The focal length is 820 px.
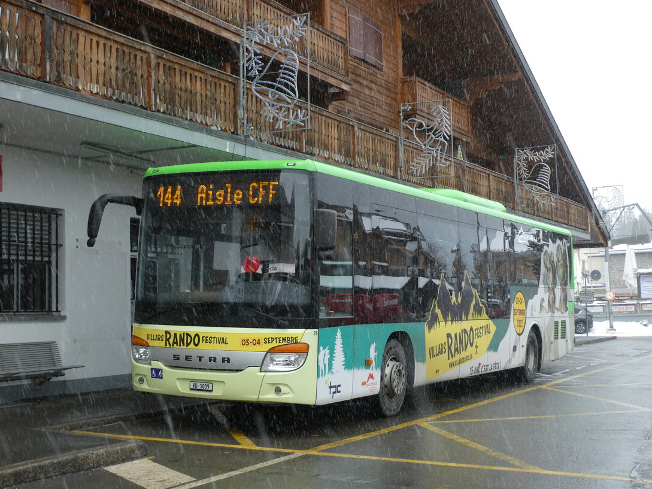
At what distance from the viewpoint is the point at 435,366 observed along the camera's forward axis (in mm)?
11430

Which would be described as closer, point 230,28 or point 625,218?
point 230,28

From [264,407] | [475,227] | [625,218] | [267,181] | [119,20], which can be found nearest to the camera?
[267,181]

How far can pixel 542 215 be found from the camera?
2912cm

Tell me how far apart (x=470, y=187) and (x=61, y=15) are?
50.7 ft

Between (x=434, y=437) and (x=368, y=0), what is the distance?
1712cm

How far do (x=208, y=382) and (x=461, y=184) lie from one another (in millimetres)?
15504

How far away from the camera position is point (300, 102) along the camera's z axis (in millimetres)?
15195

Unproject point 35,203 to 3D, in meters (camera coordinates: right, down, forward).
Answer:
(-4.34, -0.62, 12.17)

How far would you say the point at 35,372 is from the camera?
37.1ft

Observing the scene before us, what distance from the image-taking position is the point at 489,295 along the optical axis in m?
13.4

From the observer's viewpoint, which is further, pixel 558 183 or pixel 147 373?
pixel 558 183

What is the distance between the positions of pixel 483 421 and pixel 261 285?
341 cm

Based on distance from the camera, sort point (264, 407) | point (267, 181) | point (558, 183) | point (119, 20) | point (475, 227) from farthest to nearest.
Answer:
1. point (558, 183)
2. point (119, 20)
3. point (475, 227)
4. point (264, 407)
5. point (267, 181)

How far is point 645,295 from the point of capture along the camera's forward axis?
57.0 metres

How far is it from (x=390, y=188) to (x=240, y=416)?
11.5ft

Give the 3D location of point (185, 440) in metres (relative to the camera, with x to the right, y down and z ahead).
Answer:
(-1.48, 2.08, 8.63)

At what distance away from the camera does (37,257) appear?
1238 cm

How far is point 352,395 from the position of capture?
9313mm

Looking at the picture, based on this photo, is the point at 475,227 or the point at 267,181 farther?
the point at 475,227

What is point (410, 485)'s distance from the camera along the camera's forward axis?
6.46 metres

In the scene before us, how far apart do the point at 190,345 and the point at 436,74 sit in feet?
71.0

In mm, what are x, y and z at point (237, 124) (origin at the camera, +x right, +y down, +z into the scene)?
(-1504, -2033, 13867)
